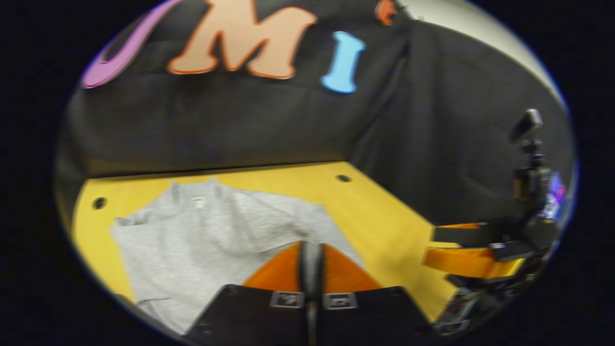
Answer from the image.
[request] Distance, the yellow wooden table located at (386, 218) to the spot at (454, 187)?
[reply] Around 15 inches.
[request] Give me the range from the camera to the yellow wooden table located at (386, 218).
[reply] Around 18 inches.
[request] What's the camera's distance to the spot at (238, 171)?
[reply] Around 21 inches.
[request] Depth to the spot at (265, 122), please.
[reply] Around 19 inches.
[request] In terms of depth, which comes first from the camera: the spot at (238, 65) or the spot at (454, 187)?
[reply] The spot at (238, 65).
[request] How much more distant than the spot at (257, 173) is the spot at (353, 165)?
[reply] Around 11 inches.
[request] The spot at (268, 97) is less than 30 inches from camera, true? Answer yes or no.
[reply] Yes.
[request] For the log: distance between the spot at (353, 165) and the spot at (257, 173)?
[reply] Around 18 inches.
